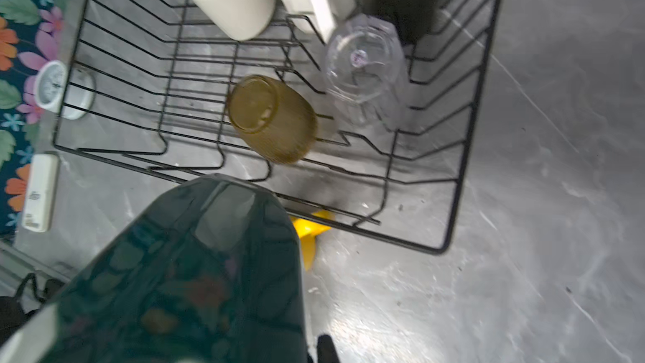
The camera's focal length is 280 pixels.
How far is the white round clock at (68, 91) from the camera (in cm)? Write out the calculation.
Actual span ≈ 9.9 cm
Edges: (36, 79), (92, 100)
Span in pixels = sqrt((92 - 36)^2 + (100 - 79)^2) = 60 px
Distance = focal length * actual span / span in pixels = 280 * 9.9 / 60 = 46.2 cm
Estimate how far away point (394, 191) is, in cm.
31.6
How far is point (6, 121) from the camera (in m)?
0.570
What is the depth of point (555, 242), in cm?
26.2
